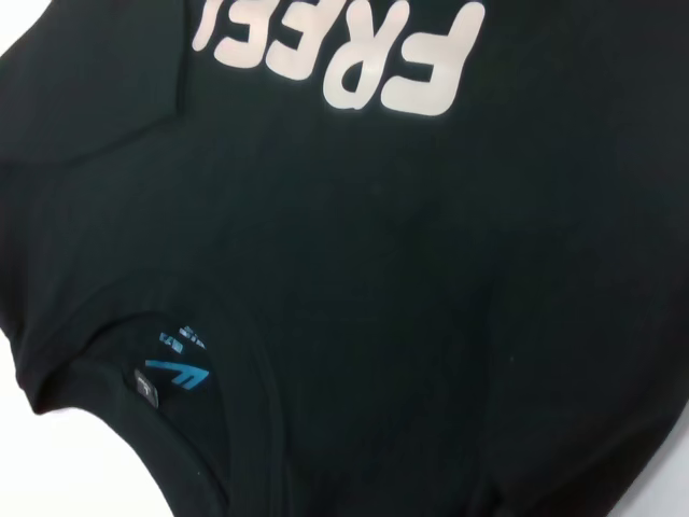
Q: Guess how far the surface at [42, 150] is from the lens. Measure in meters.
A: 0.416 m
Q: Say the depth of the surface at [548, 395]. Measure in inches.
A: 8.0 in
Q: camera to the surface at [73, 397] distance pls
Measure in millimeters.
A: 336 mm
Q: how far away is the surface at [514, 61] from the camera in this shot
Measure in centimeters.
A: 23.9 cm
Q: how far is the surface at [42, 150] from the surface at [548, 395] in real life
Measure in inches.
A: 13.8 in
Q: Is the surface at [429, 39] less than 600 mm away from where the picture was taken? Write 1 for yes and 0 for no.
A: 1
